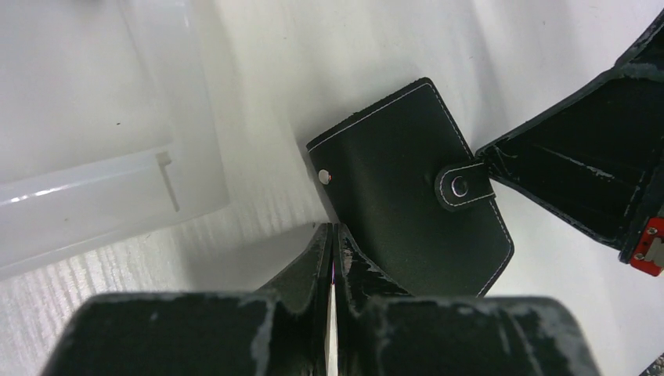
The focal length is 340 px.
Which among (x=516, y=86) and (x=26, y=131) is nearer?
(x=26, y=131)

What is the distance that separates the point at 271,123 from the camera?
0.148 meters

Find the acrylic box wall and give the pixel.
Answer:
(102, 197)

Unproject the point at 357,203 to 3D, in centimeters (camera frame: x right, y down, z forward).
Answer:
(0.9, 0.6, 14.6)

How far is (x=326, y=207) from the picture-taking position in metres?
0.154

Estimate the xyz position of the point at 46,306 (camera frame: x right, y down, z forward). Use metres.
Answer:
(-0.097, 0.039, 0.112)

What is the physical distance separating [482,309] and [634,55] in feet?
0.412

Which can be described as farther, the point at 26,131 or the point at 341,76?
the point at 341,76

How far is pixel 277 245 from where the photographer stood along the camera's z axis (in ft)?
0.472

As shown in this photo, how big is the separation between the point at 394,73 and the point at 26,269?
171 millimetres

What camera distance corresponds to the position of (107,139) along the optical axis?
0.123 metres

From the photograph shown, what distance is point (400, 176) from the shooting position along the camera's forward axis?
153mm

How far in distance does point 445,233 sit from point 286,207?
0.246ft

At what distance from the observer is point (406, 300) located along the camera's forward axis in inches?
1.28

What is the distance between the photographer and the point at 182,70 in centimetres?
13.6

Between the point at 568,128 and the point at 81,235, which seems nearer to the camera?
the point at 81,235

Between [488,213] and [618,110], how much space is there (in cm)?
6.8

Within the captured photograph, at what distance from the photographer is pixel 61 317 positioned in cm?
11.3
